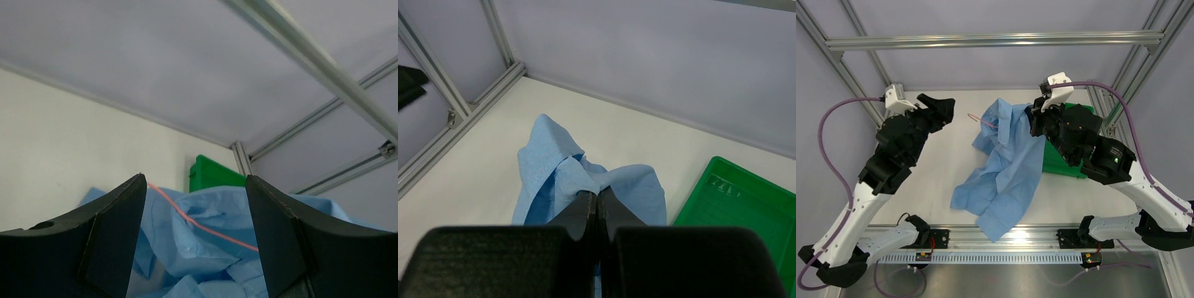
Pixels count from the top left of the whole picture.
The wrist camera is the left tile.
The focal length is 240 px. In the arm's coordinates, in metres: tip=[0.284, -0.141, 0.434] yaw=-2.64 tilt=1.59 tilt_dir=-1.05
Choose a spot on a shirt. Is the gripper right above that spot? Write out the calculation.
Shirt: at (211, 248)
Where the gripper would land: (37, 295)
Offset right in the image ≈ 0.135 m
Offset up in the image ≈ 0.031 m
Image right, in the arm's axes = (cos(yaw), sin(yaw)) = (cos(-2.64), sin(-2.64)) = (-0.877, -0.481)
Image up, in the arm's axes = (-sin(yaw), cos(yaw)) = (0.481, -0.877)
Move = offset right × image right + offset up × image up = 0.135 × (-0.877, -0.481) + 0.031 × (0.481, -0.877) = (-0.103, -0.092) m
New position = tip + move = (0.284, -0.141) + (-0.103, -0.092) = (0.181, -0.233) m
Distance to move = √((-0.103)² + (-0.092)²) = 0.138 m
Lined up (within 0.02 m)? 0.138 ≥ 0.02, so no
